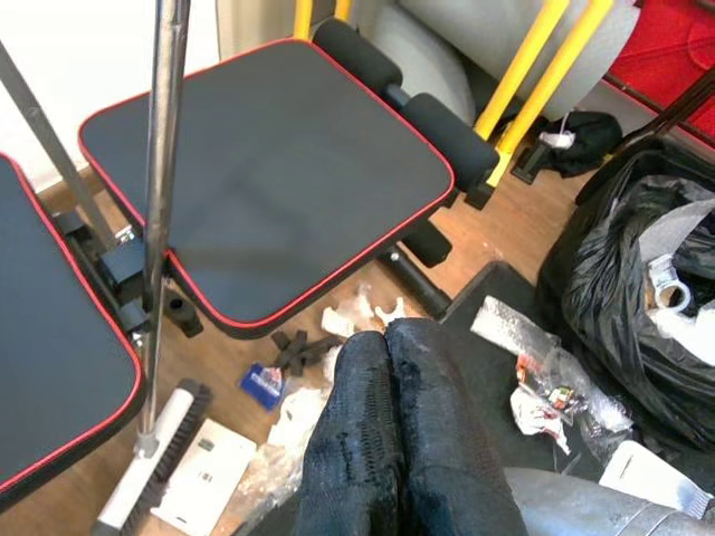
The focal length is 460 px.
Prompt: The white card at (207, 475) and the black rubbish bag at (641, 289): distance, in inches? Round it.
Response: 30in

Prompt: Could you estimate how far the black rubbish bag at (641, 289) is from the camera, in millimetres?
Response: 768mm

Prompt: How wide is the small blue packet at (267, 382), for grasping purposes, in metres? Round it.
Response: 0.07m

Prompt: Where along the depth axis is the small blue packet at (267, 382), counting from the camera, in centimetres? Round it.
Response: 72cm

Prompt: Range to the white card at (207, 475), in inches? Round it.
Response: 26in

